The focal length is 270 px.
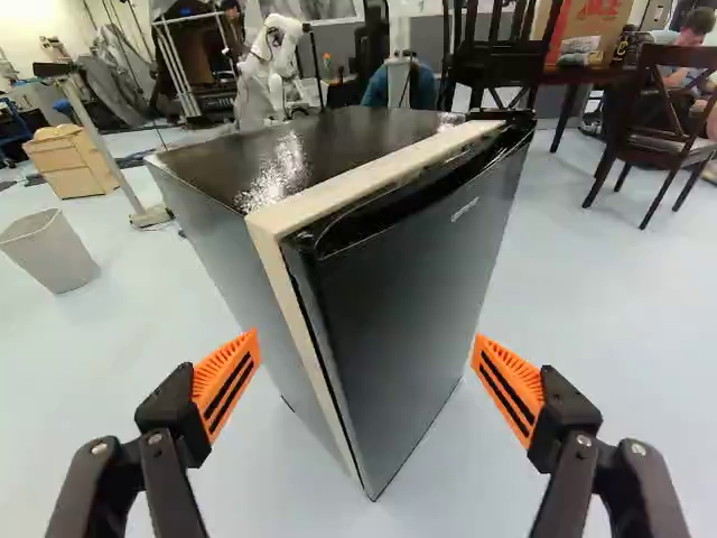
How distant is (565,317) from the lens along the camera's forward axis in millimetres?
1120

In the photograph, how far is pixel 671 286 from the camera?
1.21 meters

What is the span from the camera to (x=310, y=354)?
1.032 feet

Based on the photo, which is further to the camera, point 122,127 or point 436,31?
point 122,127

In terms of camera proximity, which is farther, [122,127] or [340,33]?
[122,127]

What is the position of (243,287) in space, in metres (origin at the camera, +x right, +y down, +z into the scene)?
(-0.173, 0.012, 0.369)

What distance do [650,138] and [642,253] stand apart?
69.2 cm

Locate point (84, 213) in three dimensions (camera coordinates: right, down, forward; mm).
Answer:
(-2430, -560, 2231)

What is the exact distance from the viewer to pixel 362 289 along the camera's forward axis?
24.9cm

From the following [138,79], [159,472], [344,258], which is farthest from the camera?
[138,79]

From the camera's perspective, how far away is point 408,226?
0.26 metres

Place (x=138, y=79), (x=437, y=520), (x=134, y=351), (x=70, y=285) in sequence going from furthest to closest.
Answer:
(x=138, y=79) > (x=70, y=285) > (x=134, y=351) > (x=437, y=520)

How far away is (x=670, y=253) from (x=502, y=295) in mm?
1015

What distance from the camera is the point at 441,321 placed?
1.506 ft

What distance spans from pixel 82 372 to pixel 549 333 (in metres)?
1.84

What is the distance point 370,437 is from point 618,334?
3.773ft

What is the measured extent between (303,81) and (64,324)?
2.28 meters

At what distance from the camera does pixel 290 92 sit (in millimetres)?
2251

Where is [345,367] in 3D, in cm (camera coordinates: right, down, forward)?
(-2.6, 9.6, 29.1)

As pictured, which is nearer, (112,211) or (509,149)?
(509,149)

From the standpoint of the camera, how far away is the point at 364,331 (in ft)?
0.93

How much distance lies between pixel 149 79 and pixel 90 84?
102.5 cm

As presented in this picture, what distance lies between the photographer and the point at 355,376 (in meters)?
0.32
